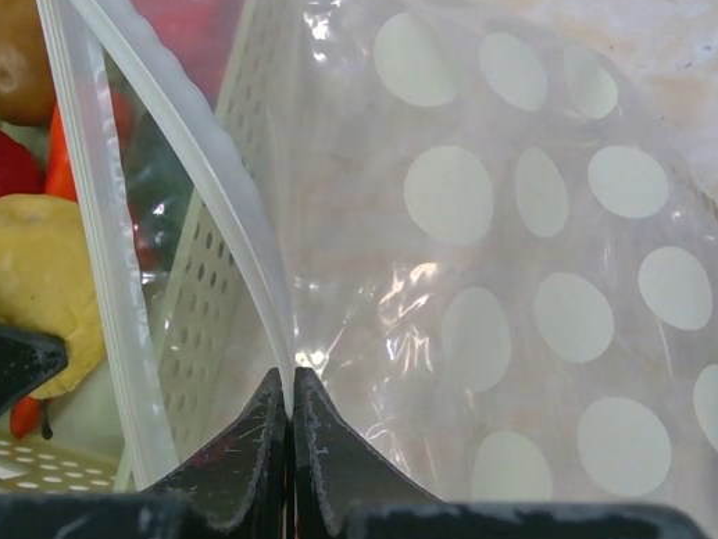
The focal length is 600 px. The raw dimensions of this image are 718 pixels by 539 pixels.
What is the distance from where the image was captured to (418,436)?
284 millimetres

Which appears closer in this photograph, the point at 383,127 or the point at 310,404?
the point at 310,404

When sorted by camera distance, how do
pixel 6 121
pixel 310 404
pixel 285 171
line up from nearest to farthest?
1. pixel 310 404
2. pixel 285 171
3. pixel 6 121

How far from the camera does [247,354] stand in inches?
11.91

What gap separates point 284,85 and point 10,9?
0.164 meters

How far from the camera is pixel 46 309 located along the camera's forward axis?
0.218m

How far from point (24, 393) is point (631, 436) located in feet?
0.822

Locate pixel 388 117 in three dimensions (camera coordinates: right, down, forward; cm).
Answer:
(1.4, -7.9, 31.8)

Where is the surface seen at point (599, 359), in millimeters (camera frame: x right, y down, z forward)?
(108, 41, 280)

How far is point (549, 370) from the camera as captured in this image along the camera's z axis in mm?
284

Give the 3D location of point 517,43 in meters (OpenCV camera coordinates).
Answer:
(0.079, -0.113, 0.314)

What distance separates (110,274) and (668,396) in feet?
0.781

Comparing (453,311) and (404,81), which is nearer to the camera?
(453,311)

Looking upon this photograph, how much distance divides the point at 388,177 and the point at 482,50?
7.9 centimetres

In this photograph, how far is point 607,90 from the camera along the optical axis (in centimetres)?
30.5

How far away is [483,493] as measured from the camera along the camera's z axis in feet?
0.902

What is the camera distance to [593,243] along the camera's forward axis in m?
0.292

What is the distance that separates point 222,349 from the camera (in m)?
0.299

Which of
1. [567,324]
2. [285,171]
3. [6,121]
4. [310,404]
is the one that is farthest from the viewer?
[6,121]

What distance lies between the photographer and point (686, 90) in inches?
12.05

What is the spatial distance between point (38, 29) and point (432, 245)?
0.249 m

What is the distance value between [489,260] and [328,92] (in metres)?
0.122

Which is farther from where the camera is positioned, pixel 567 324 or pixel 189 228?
pixel 567 324
